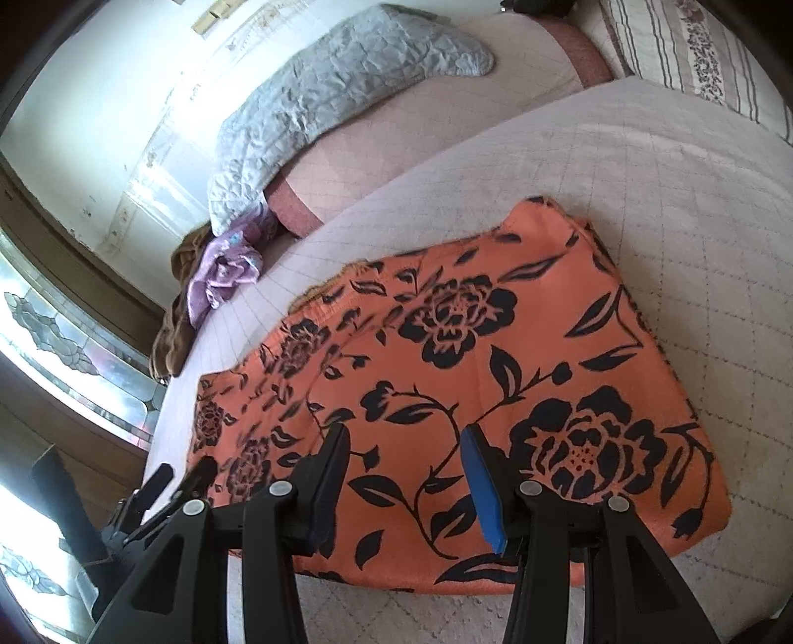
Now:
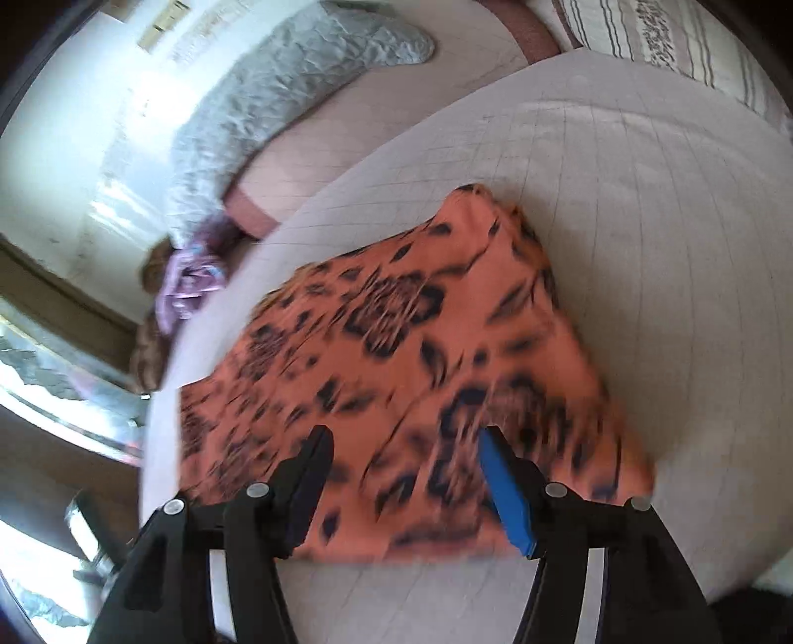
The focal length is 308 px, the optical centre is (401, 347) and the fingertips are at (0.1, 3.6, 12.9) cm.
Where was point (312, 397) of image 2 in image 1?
[359, 400]
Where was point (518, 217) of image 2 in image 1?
[591, 232]
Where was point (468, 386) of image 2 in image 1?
[545, 403]
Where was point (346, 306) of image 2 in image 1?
[402, 307]
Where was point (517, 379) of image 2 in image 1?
[602, 399]
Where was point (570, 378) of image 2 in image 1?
[659, 401]
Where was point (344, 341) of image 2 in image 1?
[399, 343]
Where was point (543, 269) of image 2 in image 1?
[623, 285]
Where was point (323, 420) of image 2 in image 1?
[370, 427]
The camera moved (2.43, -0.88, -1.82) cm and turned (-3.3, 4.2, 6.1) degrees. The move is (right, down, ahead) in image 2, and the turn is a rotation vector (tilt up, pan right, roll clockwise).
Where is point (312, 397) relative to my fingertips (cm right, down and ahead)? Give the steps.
Match in image 1: (359, 400)
Lens distortion: too large to triangulate
Depth by eye ~ 20.9 cm
Right of the camera ~ -6.3 cm
Down from the camera ~ 3.5 cm
From the fingertips = (right, down, depth) - fingertips = (-6.3, 3.5, 20.9) - (0.1, 3.6, 12.9) = (-6.4, -0.1, 8.0) cm
Is that point where the fingertips would close? no
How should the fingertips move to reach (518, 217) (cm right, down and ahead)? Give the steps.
Match in image 1: (591, 232)
Lens distortion: too large to triangulate
Depth by eye ~ 18.6 cm
Right of the camera ~ 8.0 cm
Down from the camera ~ -8.9 cm
From the fingertips = (right, down, depth) - fingertips = (8.0, -8.9, 18.6) - (0.1, 3.6, 12.9) = (7.9, -12.5, 5.7) cm
Is that point where the fingertips would close? no
